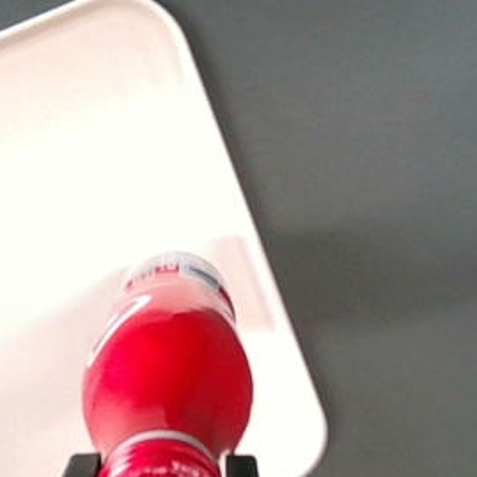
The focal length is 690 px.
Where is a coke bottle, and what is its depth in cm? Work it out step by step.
Pixel: (167, 380)
Endpoints: (87, 427), (243, 427)
Size in pixels = 243 − 87 = 156 px
Physical size ≈ 4.0 cm
Depth = focal length × physical size ÷ size in pixels = 690 × 4.0 ÷ 156 = 17.7 cm
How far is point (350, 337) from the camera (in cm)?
35.1
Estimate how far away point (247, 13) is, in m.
0.315
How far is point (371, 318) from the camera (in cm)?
34.8
